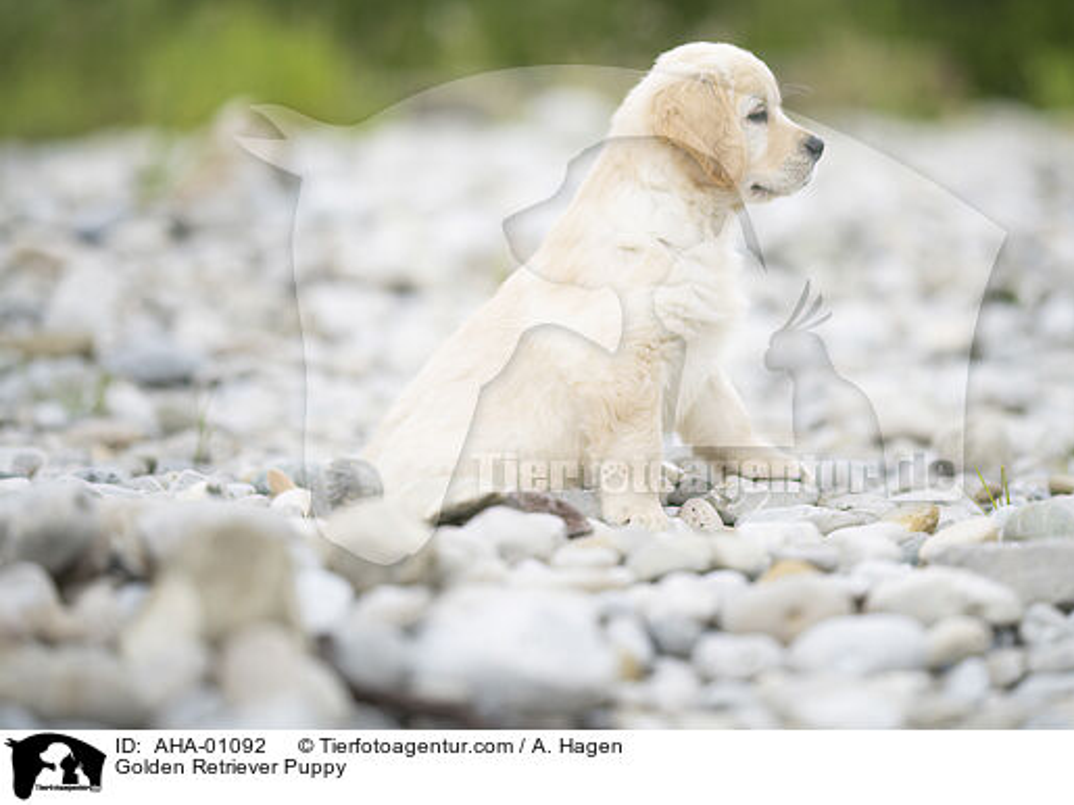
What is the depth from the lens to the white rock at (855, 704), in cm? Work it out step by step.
Opposite edges: (765, 696), (920, 696)
Physical size across the line of sight ~ 24.0 cm
Apparent size = 920 - 765 = 155 px
Focal length ~ 1260 px
Depth = focal length * physical size / apparent size = 1260 * 24.0 / 155 = 195.1 cm
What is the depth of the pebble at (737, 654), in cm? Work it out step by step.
Opposite edges: (691, 657), (783, 656)
Physical size across the line of sight ~ 15.0 cm
Apparent size = sqrt((783 - 691)**2 + (657 - 656)**2) = 92 px
Depth = focal length * physical size / apparent size = 1260 * 15.0 / 92 = 205.4 cm
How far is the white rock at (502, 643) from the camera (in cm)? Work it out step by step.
Opposite edges: (415, 647), (617, 659)
Physical size across the line of sight ~ 30.2 cm
Apparent size = sqrt((617 - 415)**2 + (659 - 647)**2) = 202 px
Depth = focal length * physical size / apparent size = 1260 * 30.2 / 202 = 188.4 cm
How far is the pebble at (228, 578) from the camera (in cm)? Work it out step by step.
Opposite edges: (163, 566), (294, 566)
Physical size across the line of sight ~ 19.7 cm
Apparent size = 294 - 163 = 131 px
Depth = focal length * physical size / apparent size = 1260 * 19.7 / 131 = 189.5 cm
